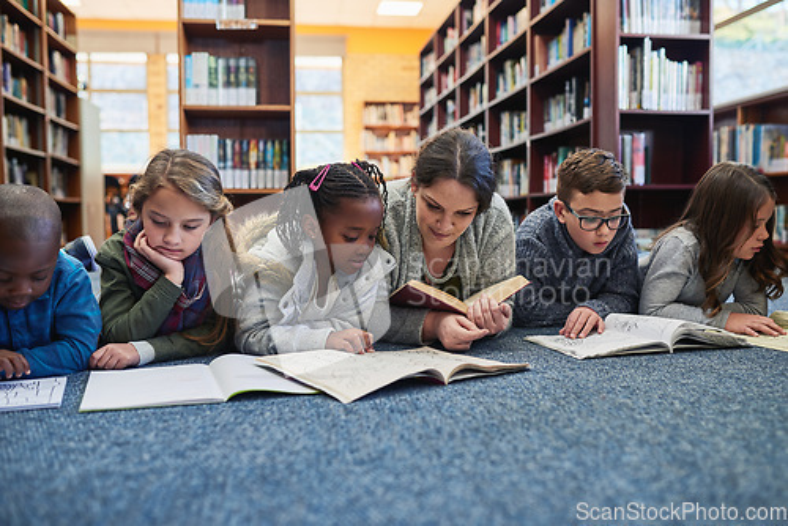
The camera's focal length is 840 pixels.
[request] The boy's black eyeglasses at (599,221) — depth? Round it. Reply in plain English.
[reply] The depth of the boy's black eyeglasses at (599,221) is 1.7 m.
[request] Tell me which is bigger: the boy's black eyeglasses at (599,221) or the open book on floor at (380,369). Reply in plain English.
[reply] When the boy's black eyeglasses at (599,221) is compared to the open book on floor at (380,369), the one with the greater longest dimension is the open book on floor.
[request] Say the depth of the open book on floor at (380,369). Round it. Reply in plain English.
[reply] Relative to the camera, the open book on floor at (380,369) sits at a depth of 1.3 m.
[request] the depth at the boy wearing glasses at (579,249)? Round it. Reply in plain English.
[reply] The boy wearing glasses at (579,249) appears at a camera distance of 1.8 m.
